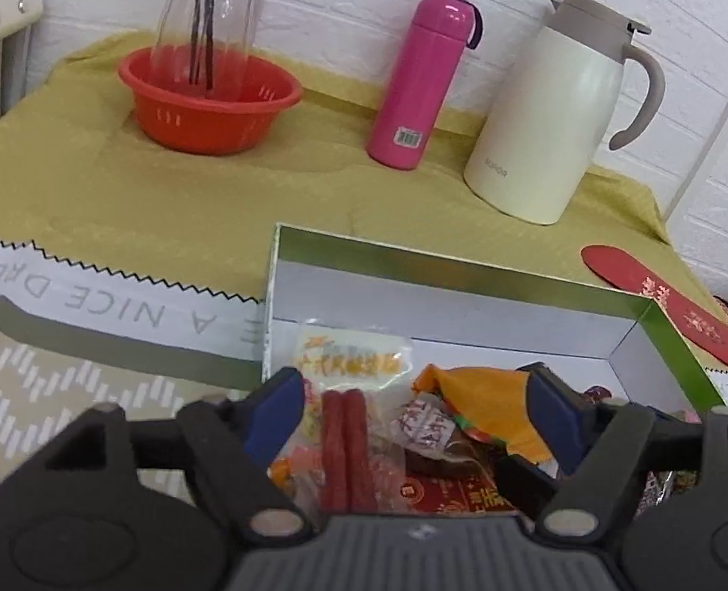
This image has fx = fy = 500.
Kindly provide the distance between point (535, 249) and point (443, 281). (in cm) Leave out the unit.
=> 24.1
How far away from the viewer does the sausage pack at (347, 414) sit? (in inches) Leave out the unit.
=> 8.9
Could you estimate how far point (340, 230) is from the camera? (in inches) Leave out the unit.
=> 16.0
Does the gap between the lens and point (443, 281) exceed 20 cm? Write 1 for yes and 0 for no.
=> 1
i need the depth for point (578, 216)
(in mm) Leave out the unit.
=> 605
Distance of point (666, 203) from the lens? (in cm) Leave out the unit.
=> 67.8
